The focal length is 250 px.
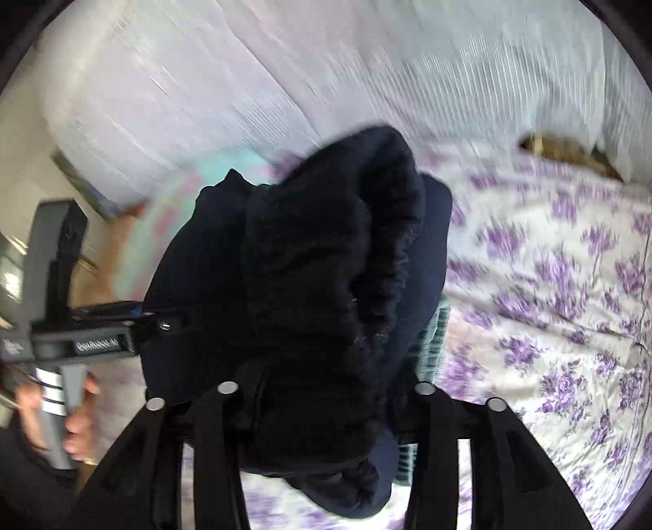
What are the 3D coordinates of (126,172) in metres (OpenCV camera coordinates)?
(-0.678, -0.358, 0.599)

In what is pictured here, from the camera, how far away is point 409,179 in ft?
0.330

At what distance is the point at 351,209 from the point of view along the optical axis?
0.315 feet

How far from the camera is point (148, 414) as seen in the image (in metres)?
0.056

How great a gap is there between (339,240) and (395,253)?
0.025 meters

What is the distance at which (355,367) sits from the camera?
0.088 metres

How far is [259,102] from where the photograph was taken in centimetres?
34.0

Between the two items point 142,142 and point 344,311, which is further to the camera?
point 142,142

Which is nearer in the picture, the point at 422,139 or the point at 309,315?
the point at 309,315

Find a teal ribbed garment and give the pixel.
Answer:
(432, 334)

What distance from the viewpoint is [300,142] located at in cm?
41.2

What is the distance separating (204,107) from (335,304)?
1.639 ft

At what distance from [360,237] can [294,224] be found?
0.093 ft

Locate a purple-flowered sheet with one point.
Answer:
(550, 306)

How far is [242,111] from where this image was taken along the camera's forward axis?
1.189 feet

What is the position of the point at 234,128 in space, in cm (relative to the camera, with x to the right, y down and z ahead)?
(-17.5, -29.0, 40.3)

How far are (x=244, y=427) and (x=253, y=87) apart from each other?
44.2 cm

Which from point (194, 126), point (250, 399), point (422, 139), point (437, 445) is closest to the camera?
point (437, 445)

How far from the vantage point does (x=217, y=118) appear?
387 mm
